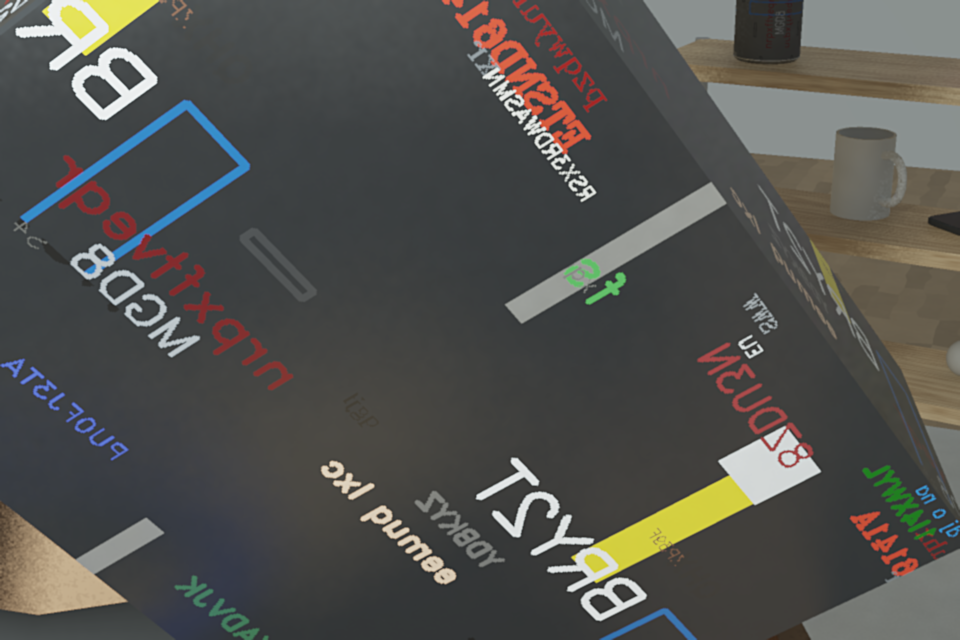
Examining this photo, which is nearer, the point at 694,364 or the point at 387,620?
the point at 694,364

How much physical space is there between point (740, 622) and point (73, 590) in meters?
0.26

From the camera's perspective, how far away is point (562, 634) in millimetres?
314

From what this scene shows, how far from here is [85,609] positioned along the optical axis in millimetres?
382

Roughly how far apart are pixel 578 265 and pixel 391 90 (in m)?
0.05

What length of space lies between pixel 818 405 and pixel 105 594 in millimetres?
296

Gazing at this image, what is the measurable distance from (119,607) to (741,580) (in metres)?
0.17

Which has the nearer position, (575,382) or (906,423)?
(575,382)

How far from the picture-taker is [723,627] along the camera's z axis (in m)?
0.31

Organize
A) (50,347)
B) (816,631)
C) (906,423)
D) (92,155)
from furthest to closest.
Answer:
(816,631)
(906,423)
(50,347)
(92,155)

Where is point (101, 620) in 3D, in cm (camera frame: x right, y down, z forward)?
(-9.7, 7.7, 37.4)

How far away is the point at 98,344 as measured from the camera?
265 millimetres

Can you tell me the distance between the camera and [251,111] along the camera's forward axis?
23.8cm

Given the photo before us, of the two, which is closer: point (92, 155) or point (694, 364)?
point (92, 155)

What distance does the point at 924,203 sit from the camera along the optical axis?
4322mm

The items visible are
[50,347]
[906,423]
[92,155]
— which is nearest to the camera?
[92,155]

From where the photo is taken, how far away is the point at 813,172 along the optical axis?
15.318ft

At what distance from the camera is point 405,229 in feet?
0.83

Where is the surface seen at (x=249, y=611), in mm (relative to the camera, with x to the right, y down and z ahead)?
(-48, 61, 307)

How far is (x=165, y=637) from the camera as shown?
36.7 centimetres

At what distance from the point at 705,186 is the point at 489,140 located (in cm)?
3.8

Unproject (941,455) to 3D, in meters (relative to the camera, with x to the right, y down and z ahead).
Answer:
(0.222, 0.065, 0.706)

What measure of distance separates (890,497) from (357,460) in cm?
10.6
